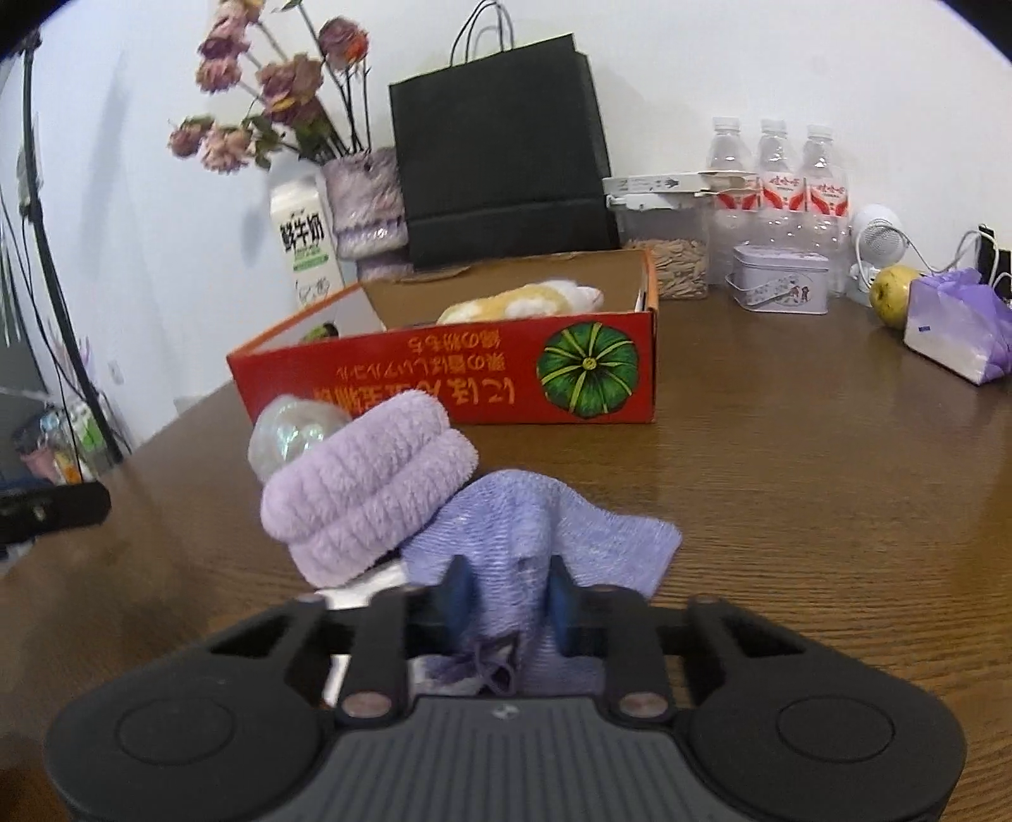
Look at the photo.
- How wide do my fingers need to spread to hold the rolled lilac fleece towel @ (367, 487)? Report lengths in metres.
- 0.055 m
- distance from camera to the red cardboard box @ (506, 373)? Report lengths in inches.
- 10.9 in
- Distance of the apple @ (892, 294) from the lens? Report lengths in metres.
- 0.329 m
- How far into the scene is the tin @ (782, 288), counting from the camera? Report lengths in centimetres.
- 40.8 cm
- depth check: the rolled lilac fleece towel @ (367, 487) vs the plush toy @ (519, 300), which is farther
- the plush toy
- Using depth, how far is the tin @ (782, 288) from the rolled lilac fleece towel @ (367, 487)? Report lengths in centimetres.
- 45.0 cm
